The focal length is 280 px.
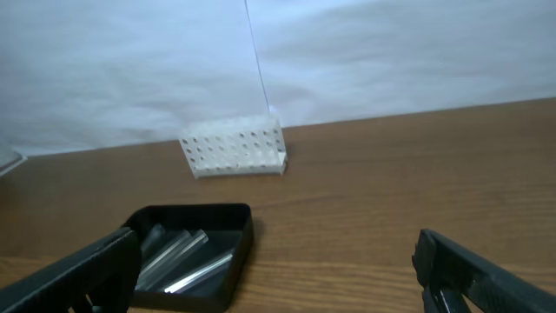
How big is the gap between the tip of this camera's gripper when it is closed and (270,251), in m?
0.260

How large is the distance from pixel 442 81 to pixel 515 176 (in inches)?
9.61

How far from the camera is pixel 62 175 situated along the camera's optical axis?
0.705 meters

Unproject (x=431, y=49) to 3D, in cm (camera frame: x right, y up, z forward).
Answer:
(27.9, 20.1, 51.3)

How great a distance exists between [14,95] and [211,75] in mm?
612

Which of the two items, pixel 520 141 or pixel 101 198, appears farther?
pixel 101 198

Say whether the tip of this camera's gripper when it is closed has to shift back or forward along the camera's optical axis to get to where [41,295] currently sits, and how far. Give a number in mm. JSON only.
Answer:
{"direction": "back", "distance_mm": 37}

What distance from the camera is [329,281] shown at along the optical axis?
0.292 metres

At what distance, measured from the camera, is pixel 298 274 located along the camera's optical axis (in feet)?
1.008

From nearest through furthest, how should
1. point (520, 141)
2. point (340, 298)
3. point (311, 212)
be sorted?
point (340, 298), point (311, 212), point (520, 141)

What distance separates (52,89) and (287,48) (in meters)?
0.650

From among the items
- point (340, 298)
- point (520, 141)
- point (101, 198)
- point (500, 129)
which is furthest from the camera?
point (101, 198)

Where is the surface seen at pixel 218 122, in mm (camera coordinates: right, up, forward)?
(-107, 66, 508)

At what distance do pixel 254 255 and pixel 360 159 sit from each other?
24.1 centimetres

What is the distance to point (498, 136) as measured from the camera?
1.468 ft

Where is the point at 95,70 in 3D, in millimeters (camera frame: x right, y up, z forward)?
(-446, 216, 688)

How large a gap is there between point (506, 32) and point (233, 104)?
530 millimetres

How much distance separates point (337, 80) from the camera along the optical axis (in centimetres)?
58.0

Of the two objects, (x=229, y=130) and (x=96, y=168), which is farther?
(x=96, y=168)

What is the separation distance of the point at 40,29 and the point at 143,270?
837mm

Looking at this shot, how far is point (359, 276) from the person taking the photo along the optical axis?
0.950 ft

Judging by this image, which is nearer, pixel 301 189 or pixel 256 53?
pixel 301 189

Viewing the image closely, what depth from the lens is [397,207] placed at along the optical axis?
0.362 meters

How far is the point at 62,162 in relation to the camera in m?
0.795

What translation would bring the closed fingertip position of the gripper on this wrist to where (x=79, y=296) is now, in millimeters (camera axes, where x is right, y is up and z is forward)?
(-49, -5, -29)

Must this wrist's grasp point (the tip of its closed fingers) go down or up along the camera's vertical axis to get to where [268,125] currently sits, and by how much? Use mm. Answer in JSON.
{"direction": "up", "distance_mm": 83}

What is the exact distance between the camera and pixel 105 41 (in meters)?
0.641
